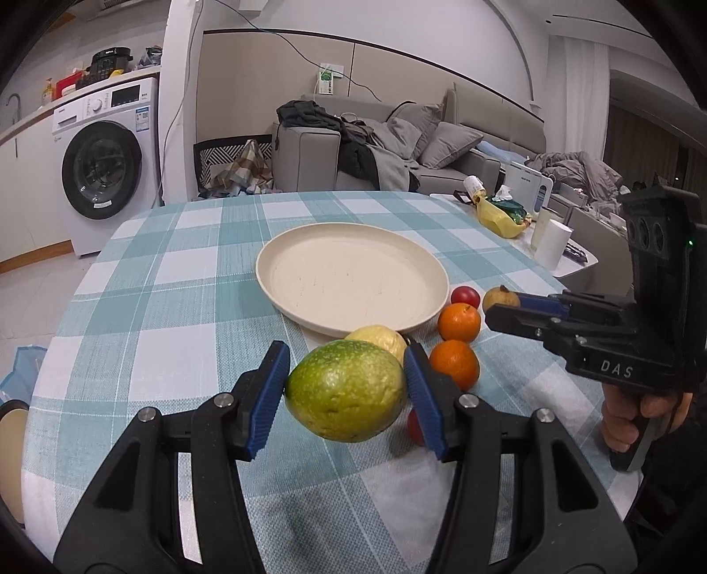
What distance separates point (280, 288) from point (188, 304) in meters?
0.096

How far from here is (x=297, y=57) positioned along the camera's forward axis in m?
1.298

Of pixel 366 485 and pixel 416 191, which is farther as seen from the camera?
pixel 416 191

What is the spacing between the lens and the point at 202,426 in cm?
6.3

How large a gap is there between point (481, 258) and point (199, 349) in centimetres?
39.2

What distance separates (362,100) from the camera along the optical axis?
1556mm

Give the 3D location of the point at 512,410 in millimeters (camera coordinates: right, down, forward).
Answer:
(135, 108, 169)

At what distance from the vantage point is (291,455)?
13.7cm

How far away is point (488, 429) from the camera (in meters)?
0.061

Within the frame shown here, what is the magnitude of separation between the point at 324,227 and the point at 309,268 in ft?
0.241

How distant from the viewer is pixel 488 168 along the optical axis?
1488 millimetres

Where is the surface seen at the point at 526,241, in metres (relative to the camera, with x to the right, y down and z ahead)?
(0.574, -0.112, 0.718)

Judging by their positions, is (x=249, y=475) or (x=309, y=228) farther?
(x=309, y=228)

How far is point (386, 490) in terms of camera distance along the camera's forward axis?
0.399 ft

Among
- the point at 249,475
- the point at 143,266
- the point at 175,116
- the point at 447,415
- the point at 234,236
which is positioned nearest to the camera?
the point at 447,415

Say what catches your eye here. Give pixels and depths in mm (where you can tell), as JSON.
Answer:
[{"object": "red tomato", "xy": [465, 297], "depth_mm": 254}, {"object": "yellow fruit", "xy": [378, 342]}, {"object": "cream plate", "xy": [283, 247], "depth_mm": 309}, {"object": "round table", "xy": [177, 282], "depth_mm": 257}, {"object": "green fruit", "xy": [346, 390], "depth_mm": 95}, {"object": "washing machine", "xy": [106, 163]}]

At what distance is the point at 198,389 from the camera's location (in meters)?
0.163

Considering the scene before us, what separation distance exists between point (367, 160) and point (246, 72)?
1019 mm
